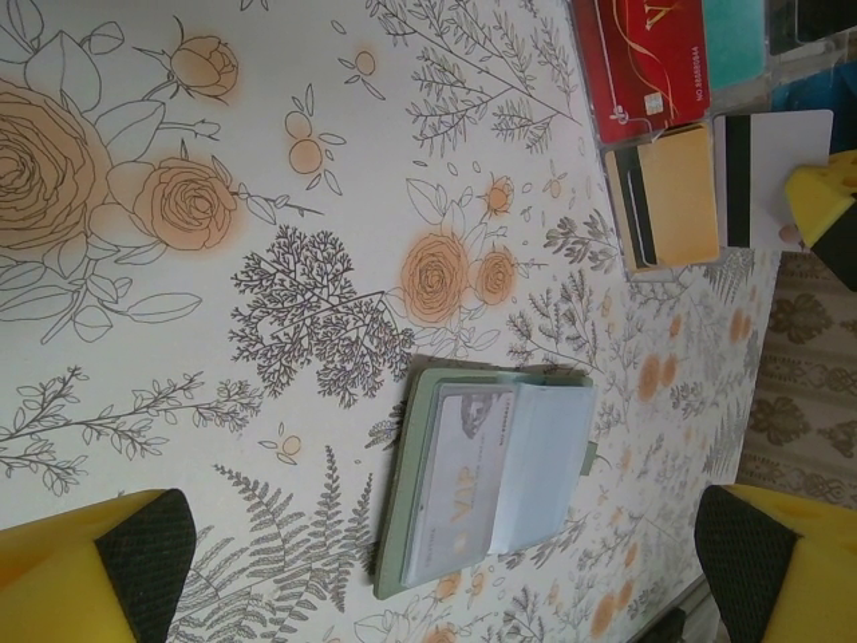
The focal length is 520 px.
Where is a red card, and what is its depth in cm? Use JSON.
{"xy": [640, 46], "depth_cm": 26.3}
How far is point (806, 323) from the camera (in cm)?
68.3
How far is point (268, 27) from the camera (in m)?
0.16
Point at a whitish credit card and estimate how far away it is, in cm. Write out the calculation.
Position in the image: (459, 494)
Edge pixels: (444, 573), (480, 387)
Size in the image = sqrt((480 - 444)^2 + (573 - 387)^2) = 189 px
True size ≈ 9.2 cm
Depth = focal length * true size / size in the image = 520 * 9.2 / 189 = 25.3 cm
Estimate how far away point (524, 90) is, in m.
0.25
